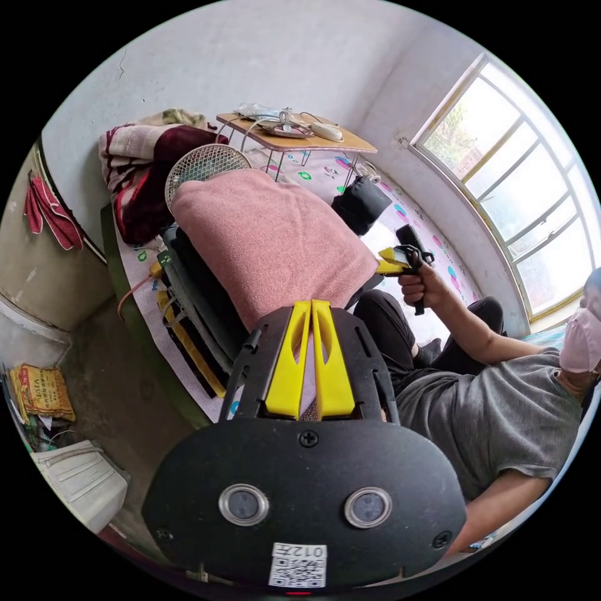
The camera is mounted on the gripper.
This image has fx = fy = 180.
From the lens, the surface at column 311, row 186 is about 1585 mm away.
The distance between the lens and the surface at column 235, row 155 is 605 mm.
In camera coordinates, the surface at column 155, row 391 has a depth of 633 mm.
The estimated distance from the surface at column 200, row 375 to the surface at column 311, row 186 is 1877 mm.
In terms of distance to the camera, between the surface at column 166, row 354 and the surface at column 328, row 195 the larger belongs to the surface at column 328, row 195.
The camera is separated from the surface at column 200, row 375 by 732 mm.
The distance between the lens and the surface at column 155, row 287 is 795 mm.
